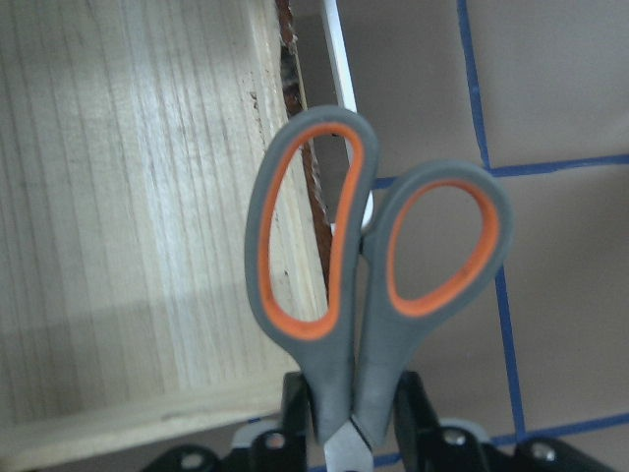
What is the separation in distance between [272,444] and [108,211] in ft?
0.701

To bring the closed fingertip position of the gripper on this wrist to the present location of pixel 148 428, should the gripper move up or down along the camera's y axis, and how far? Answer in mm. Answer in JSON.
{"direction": "down", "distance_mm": 38}

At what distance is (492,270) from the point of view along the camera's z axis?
0.142 metres

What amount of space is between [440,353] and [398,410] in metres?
0.288

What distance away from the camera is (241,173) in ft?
0.959

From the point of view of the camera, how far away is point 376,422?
14.6cm

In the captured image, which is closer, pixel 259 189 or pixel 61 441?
pixel 259 189

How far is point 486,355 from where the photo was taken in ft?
1.375

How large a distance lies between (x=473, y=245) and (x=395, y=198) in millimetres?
311

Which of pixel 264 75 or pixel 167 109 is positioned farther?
pixel 167 109

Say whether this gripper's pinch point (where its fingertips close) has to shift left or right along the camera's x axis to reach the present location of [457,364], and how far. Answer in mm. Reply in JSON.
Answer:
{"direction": "right", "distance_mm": 117}

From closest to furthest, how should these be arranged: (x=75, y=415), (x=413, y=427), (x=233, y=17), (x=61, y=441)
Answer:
(x=413, y=427)
(x=61, y=441)
(x=75, y=415)
(x=233, y=17)

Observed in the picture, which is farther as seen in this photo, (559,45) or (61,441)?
(559,45)

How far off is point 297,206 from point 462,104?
0.255 m

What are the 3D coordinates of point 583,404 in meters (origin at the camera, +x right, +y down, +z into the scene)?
(0.250, 0.158, 0.426)

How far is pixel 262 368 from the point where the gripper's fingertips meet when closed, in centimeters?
13.8

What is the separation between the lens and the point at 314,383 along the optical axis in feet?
0.474

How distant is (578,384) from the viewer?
16.78 inches

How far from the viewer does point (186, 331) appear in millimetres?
281

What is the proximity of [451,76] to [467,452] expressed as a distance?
0.386 meters

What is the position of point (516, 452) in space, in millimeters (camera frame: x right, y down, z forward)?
(47, 51, 106)

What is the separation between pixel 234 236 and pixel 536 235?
11.49 inches

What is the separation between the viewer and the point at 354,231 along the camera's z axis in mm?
136

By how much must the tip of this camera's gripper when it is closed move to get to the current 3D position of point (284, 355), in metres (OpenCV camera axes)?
(-0.032, 0.018, 0.129)

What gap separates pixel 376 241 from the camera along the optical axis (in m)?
0.136

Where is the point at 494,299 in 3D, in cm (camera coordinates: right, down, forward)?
(16.4, 5.8, 42.2)

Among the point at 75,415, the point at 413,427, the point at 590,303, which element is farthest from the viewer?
the point at 590,303
